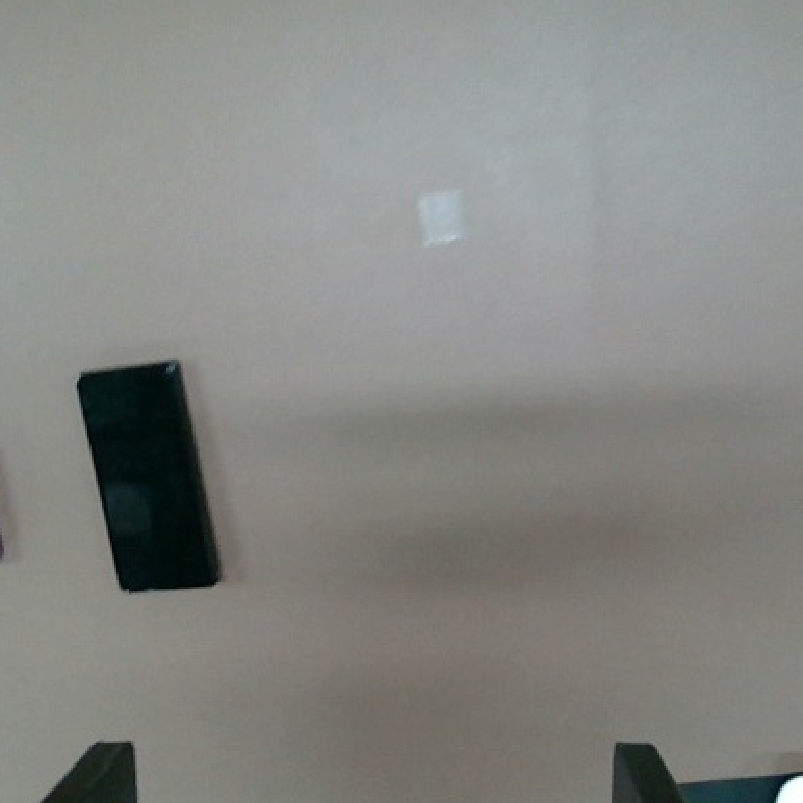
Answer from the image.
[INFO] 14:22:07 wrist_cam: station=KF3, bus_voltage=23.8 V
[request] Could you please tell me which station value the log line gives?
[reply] The station value is KF3.
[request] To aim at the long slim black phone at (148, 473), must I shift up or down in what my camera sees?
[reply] up
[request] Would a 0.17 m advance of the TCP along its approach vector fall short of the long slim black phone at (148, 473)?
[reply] yes
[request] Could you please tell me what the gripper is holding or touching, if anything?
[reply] Nothing that can be seen.
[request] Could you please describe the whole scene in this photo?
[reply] A black, rectangular object that looks like a phone lies on the left side of a plain, pale beige-grey surface, with a small whitish patch and soft shadows elsewhere. Two dark gripper fingers show at the bottom edge, and part of a dark object with a white rounded shape is visible in the lower right corner. A tiny bit of something purple also shows at the left edge.
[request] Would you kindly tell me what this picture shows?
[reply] It shows a pale surface seen from a gripper's camera, with a black phone-like rectangle on the left and a dark object partly in view at the lower right.
